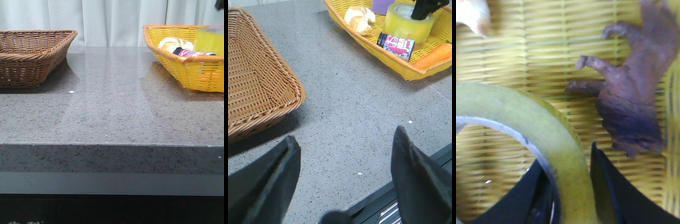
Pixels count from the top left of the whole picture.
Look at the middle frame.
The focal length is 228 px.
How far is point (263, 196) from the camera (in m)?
0.076
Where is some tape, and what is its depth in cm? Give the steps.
Location: (407, 25)
Opposite edges: (387, 14), (431, 28)
Size in the image = √((431 − 387)² + (28 − 14)²) = 46 px
True size ≈ 10.9 cm
Distance = focal length × true size ÷ size in the image = 228 × 10.9 ÷ 46 = 54.0 cm
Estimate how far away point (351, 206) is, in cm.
29.3
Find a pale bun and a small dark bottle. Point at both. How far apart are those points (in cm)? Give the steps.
Pale bun: at (360, 19), depth ≈ 55.6 cm
Small dark bottle: at (395, 44), depth ≈ 49.2 cm
Offset in the image plane ≈ 10.6 cm
Depth offset = 55.6 − 49.2 = 6.4 cm
Straight-line distance = √(offset in the image plane² + depth offset²) = √(10.6² + 6.4²) = 12.4 cm
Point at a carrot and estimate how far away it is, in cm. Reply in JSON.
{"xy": [437, 55], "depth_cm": 49.1}
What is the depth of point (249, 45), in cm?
46.2
